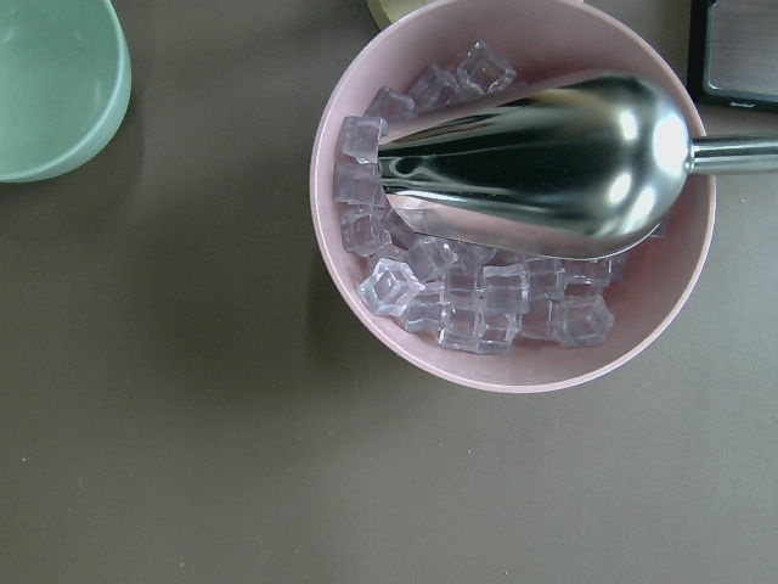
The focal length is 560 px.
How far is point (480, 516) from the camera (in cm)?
35.2
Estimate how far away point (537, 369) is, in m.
0.29
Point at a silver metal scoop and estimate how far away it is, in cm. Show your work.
Location: (563, 170)
Edges: (565, 84), (597, 257)
Apparent size = sqrt((597 - 565)**2 + (257 - 84)**2) = 176 px
Actual size ~ 8.4 cm
Distance from the camera = focal length * actual size / apparent size = 560 * 8.4 / 176 = 26.7 cm
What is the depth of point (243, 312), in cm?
35.3
